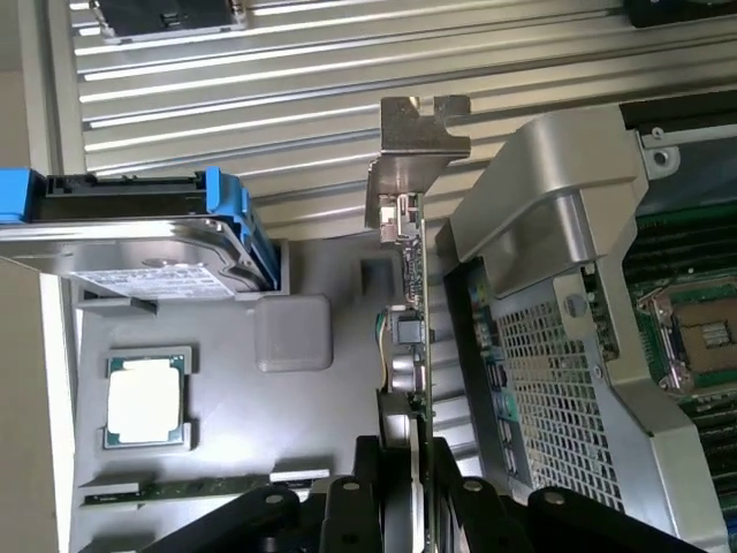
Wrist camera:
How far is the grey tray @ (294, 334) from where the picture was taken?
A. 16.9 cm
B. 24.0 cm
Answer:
A.
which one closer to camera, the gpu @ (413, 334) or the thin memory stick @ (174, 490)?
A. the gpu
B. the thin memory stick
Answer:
A.
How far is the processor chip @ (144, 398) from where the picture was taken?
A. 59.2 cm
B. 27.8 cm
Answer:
B.
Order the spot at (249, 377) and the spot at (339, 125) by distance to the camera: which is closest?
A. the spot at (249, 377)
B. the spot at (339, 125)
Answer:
A.
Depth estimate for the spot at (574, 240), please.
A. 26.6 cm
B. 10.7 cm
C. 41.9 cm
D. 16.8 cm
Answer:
D.
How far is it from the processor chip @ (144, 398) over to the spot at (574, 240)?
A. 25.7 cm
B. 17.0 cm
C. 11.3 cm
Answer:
A.
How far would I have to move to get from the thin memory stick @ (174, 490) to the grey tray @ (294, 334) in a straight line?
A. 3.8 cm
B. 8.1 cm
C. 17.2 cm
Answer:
C.
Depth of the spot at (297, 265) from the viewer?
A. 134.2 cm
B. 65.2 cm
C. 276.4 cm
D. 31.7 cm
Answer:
D.
